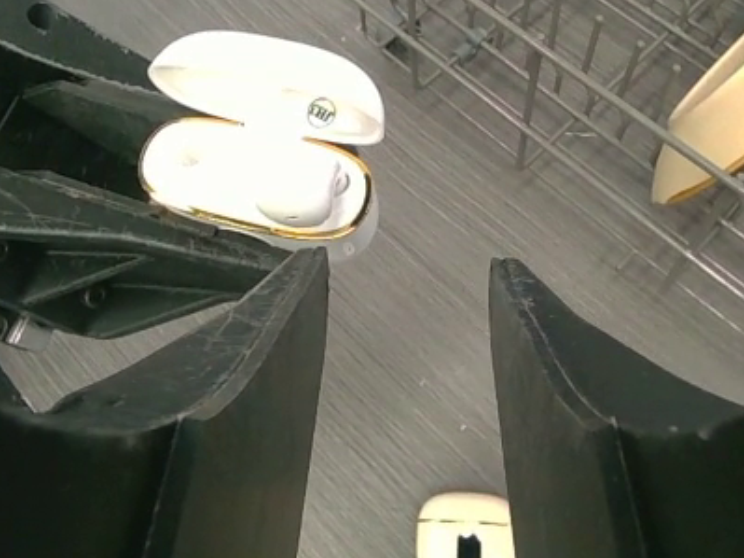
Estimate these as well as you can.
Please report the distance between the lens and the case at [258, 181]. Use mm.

154

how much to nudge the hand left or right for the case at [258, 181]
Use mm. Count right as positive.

-31

